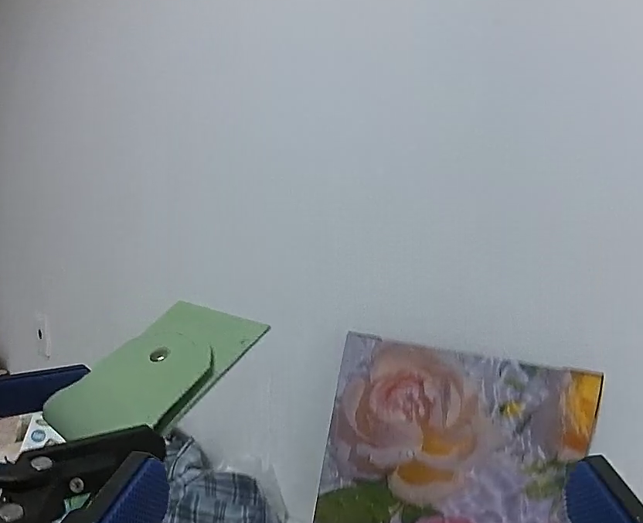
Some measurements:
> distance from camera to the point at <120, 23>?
Approx. 864 mm
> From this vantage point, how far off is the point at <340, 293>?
Approx. 579 mm
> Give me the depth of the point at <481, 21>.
Approx. 487 mm
